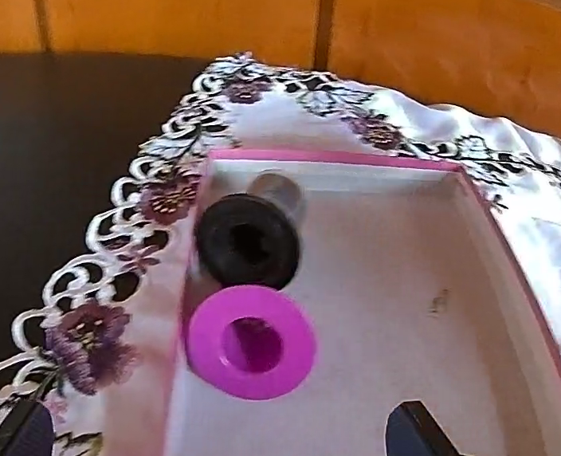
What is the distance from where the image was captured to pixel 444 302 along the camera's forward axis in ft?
0.912

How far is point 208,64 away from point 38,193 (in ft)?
0.923

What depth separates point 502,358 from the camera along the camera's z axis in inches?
9.78

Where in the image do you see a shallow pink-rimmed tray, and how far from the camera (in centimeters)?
(508, 267), 27.4 centimeters

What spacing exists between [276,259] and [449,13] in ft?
1.351

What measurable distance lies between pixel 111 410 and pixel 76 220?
156 millimetres

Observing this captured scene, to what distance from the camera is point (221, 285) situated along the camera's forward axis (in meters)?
0.273

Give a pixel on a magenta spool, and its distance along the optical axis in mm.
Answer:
[252, 341], 219 mm

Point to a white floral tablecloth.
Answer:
(94, 341)

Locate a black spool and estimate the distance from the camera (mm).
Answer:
[245, 245], 262 mm

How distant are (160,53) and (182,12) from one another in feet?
0.217

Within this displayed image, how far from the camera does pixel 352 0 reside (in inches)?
20.43

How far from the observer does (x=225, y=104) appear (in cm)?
45.5

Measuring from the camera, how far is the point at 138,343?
0.240 m

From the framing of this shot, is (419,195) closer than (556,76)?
Yes

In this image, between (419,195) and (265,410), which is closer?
(265,410)

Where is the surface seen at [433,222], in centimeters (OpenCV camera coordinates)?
(10.8, -0.5, 33.5)

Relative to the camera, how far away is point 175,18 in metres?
0.568

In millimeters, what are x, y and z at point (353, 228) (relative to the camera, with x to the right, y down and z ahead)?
(48, 0, 321)

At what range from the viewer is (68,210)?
325 mm

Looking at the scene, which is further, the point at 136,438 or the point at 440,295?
the point at 440,295
